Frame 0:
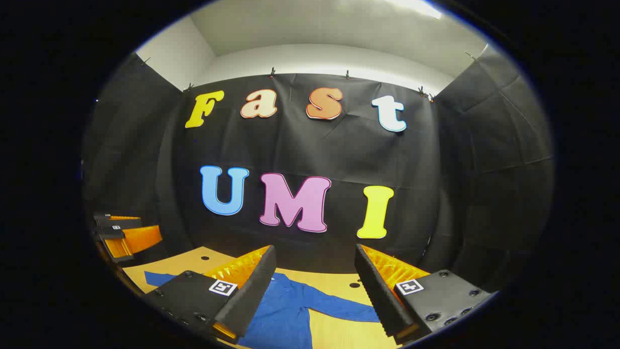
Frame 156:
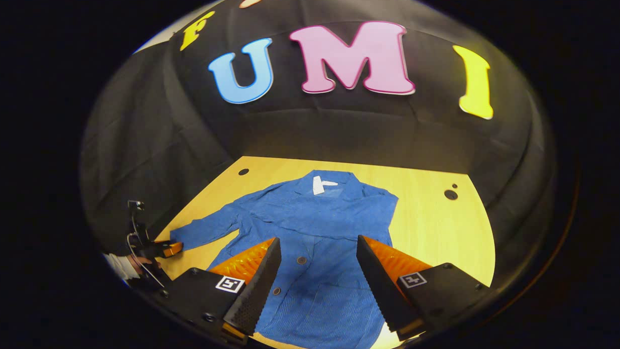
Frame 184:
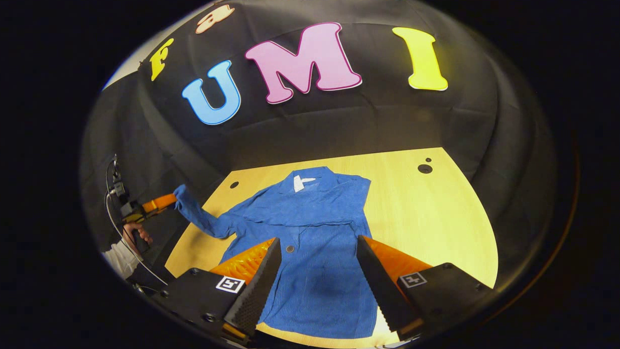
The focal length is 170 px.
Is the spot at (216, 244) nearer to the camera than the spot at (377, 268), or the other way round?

the spot at (377, 268)

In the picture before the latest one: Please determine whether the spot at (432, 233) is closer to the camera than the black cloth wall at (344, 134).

yes

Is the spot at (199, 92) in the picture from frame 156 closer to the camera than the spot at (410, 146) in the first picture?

yes

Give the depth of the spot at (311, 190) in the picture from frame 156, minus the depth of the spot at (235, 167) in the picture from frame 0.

-291 mm

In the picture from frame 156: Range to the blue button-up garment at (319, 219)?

403 mm

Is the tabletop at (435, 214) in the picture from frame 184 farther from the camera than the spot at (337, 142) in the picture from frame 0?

no

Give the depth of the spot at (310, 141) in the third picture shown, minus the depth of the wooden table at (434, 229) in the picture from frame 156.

346 mm

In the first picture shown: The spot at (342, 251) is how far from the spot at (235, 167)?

765 mm

